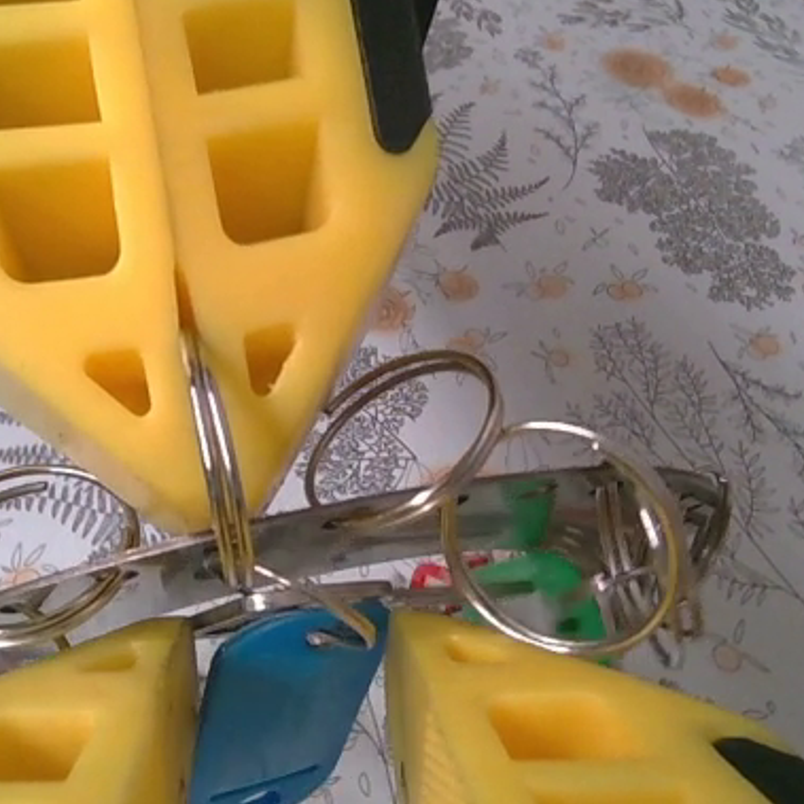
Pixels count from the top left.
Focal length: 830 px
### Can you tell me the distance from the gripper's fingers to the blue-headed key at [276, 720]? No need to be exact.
It measures 1 centimetre.

